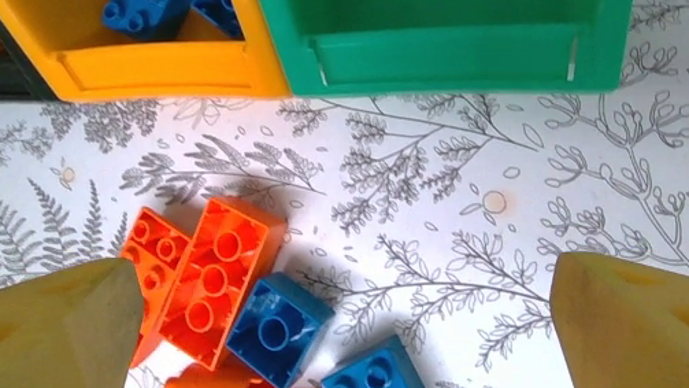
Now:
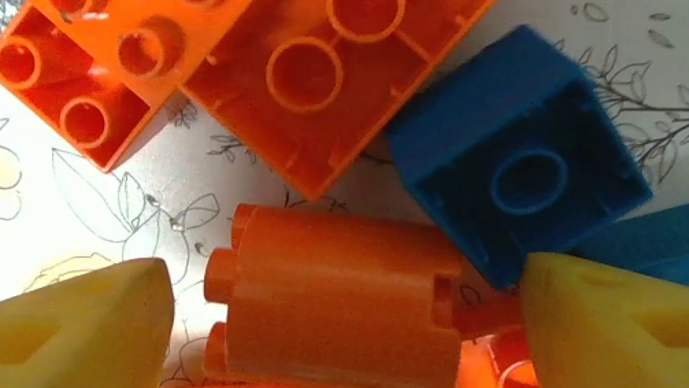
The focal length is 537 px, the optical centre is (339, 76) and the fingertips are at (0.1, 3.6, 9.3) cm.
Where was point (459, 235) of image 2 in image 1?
[255, 366]
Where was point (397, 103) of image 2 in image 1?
[231, 318]
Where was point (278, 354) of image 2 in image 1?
out of view
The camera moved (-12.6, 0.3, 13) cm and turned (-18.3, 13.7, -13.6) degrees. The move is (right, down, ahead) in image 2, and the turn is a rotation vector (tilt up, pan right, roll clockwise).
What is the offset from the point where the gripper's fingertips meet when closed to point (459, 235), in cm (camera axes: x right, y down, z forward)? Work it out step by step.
Same point in image 1: (255, 366)
Lens distortion: small
Without the rotation = (255, 366) rotated by (18.3, -13.7, 13.6) degrees = (86, 145)
Shift in x = 86 − 459 = -373 px
Pixels from centre = 86 − 339 = -253 px
Depth = (focal length × move right − pixels from centre × move ahead) / shift = (537 × (-12.6) − (-253) × 13) / (-373) = (-6766.2 − (-3289)) / (-373) = -3477.2 / (-373) = 9.3 cm
Right of the camera = (x − centre x) × depth / focal length = (459 − 339) × 9.3 / 537 = 2.1 cm
Down from the camera = (y − centre y) × depth / focal length = (235 − 76) × 9.3 / 537 = 2.8 cm
From the fingertips = (right, down, depth) − fingertips = (2.1, 2.8, 9.3) − (0.1, 3.6, 9.3) = (2.0, -0.8, 0.0) cm
Between the fingers? yes
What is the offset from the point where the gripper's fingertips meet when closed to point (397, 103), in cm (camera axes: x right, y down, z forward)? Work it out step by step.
Same point in image 1: (231, 318)
Lens distortion: small
Without the rotation = (231, 318) rotated by (18.3, -13.7, 13.6) degrees = (67, 98)
Shift in x = 67 − 397 = -330 px
Pixels from centre = 67 − 339 = -272 px
Depth = (focal length × move right − pixels from centre × move ahead) / shift = (537 × (-12.6) − (-272) × 13) / (-330) = (-6766.2 − (-3536)) / (-330) = -3230.2 / (-330) = 9.8 cm
Right of the camera = (x − centre x) × depth / focal length = (397 − 339) × 9.8 / 537 = 1.1 cm
Down from the camera = (y − centre y) × depth / focal length = (103 − 76) × 9.8 / 537 = 0.5 cm
From the fingertips = (right, down, depth) − fingertips = (1.1, 0.5, 9.8) − (0.1, 3.6, 9.3) = (1.0, -3.1, 0.5) cm
Between the fingers? no
